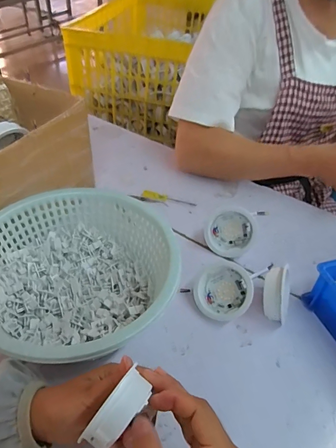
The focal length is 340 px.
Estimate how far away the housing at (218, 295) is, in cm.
42.3
